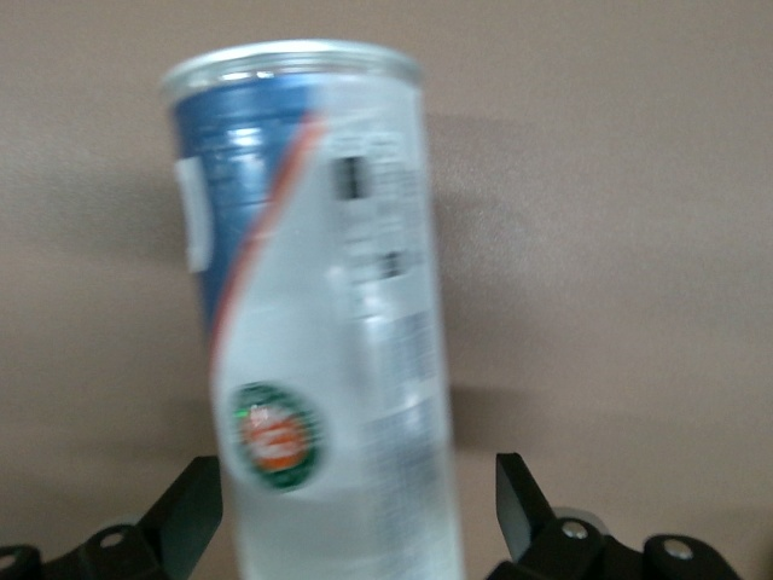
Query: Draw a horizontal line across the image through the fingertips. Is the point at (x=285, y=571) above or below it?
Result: The point at (x=285, y=571) appears below the fingertips in the image.
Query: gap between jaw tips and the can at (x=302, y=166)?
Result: The can at (x=302, y=166) is located 10.6 cm from the end effector's fingertips.
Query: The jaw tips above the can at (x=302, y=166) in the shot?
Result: No.
